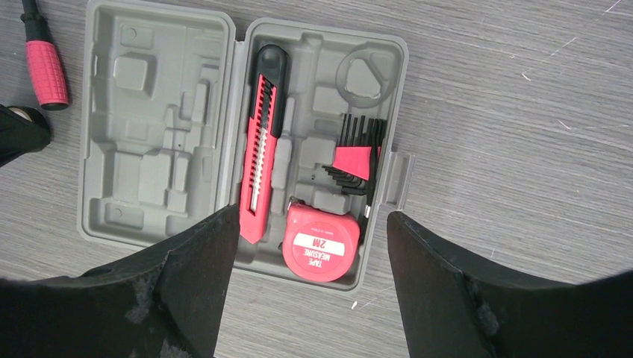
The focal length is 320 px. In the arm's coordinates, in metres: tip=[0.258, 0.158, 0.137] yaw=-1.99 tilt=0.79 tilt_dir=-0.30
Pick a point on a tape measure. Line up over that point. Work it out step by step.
Tape measure: at (322, 236)
Spot straight below the gripper: (332, 186)
Error right in the picture ≈ -0.007 m
Error up in the picture ≈ -0.038 m
Picture right, in the arm's axes = (cos(yaw), sin(yaw)) = (cos(-1.99), sin(-1.99)) = (-0.407, -0.913)
Picture up, in the arm's axes = (-sin(yaw), cos(yaw)) = (0.913, -0.407)
Move = error right * picture right + error up * picture up = -0.007 * (-0.407, -0.913) + (-0.038) * (0.913, -0.407) = (-0.032, 0.022) m
New position = tip + move = (0.258, 0.158) + (-0.032, 0.022) = (0.226, 0.180) m
Length of the move = sqrt((-0.032)^2 + 0.022^2) = 0.039 m
Lined up before moving (within 0.02 m)? 0.039 >= 0.02, so no
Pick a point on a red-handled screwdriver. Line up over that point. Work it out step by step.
Red-handled screwdriver: at (42, 57)
Spot straight below the gripper: (332, 186)
Error right in the picture ≈ -0.242 m
Error up in the picture ≈ 0.106 m
Picture right, in the arm's axes = (cos(yaw), sin(yaw)) = (cos(-1.99), sin(-1.99)) = (-0.407, -0.913)
Picture up, in the arm's axes = (-sin(yaw), cos(yaw)) = (0.913, -0.407)
Move = error right * picture right + error up * picture up = -0.242 * (-0.407, -0.913) + 0.106 * (0.913, -0.407) = (0.195, 0.178) m
New position = tip + move = (0.258, 0.158) + (0.195, 0.178) = (0.453, 0.336) m
Length of the move = sqrt(0.195^2 + 0.178^2) = 0.264 m
Lined up before moving (within 0.02 m)? 0.264 >= 0.02, so no
